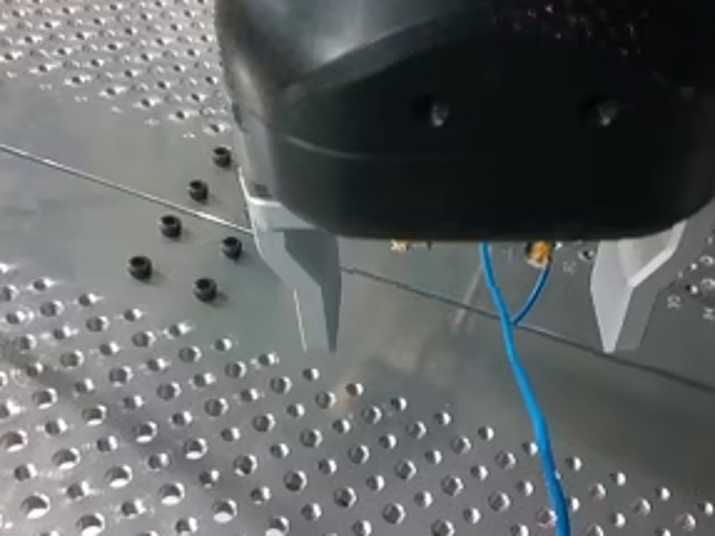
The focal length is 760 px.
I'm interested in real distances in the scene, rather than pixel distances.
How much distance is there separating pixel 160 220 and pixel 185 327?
0.063 metres

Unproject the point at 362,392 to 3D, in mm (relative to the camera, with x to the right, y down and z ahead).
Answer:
(2, 54, 325)

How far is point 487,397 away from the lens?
335mm

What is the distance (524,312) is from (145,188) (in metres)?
0.199

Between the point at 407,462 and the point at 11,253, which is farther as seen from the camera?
the point at 11,253

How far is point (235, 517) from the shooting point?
0.909 feet

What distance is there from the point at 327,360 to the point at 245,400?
0.041 m

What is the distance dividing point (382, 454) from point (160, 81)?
0.265 m

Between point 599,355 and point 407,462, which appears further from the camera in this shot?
point 599,355

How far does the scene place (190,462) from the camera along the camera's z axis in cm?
28.9

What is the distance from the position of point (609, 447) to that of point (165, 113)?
0.956 feet

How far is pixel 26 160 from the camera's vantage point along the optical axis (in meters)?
0.384

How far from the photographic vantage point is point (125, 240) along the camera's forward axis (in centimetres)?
36.0

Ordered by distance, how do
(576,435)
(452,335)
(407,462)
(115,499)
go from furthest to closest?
(452,335) → (576,435) → (407,462) → (115,499)

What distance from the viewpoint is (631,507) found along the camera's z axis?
0.311m

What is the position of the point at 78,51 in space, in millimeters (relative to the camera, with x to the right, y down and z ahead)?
(-160, -125, 454)

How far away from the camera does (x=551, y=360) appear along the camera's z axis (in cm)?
35.8

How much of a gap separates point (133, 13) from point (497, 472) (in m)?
0.365

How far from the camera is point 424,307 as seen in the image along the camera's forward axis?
36.6cm

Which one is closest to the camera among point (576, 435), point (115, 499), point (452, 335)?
point (115, 499)

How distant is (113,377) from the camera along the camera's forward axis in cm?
31.1

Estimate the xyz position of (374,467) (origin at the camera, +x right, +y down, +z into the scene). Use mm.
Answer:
(7, 80, 301)

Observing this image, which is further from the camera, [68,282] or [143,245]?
[143,245]
